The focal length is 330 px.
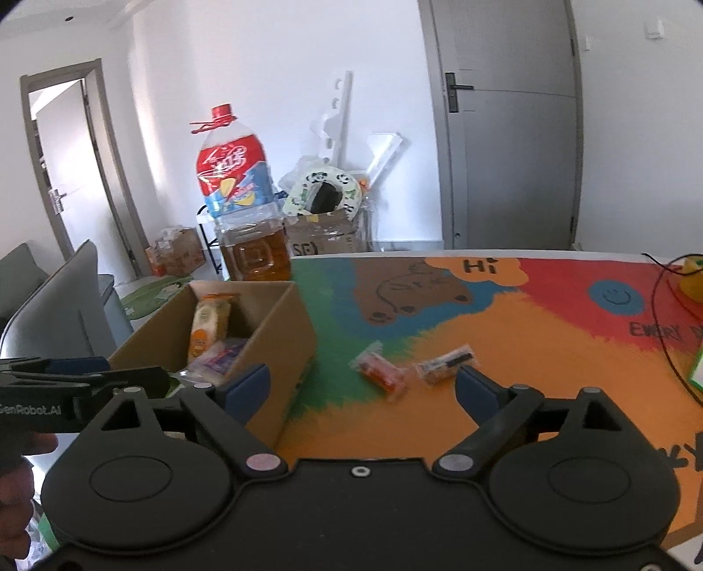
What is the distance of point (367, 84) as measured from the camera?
160.0cm

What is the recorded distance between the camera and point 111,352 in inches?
22.36

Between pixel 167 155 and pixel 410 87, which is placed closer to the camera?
pixel 410 87

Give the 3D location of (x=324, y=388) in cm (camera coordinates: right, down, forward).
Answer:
(-3.8, 10.3, 33.0)

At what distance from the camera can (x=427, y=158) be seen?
1769 millimetres

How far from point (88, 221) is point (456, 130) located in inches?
122.99

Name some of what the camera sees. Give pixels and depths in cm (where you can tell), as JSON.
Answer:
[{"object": "grey chair", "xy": [66, 290]}, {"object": "red packet", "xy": [380, 374], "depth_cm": 31.0}, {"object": "big oil bottle", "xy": [240, 207], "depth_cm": 44.9}, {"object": "orange-topped packet", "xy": [209, 327], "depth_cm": 32.2}, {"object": "open cardboard box", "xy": [286, 343], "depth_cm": 28.8}, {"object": "dark-striped clear packet", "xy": [446, 363]}]

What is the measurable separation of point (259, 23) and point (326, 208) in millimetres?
1322

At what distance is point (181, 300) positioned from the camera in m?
0.35

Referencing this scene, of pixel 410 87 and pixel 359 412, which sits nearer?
pixel 359 412

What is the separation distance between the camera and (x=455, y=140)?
167.1 cm

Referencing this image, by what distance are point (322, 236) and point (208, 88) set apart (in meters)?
1.37

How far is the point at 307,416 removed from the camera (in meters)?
0.30

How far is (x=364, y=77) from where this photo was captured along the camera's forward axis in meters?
1.58

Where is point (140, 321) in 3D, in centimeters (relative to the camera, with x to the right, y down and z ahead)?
(-152.4, 22.3, 189.4)

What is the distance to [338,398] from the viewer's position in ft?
1.04

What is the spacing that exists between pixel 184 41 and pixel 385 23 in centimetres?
143.7

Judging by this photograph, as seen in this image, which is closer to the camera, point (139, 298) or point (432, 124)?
point (432, 124)
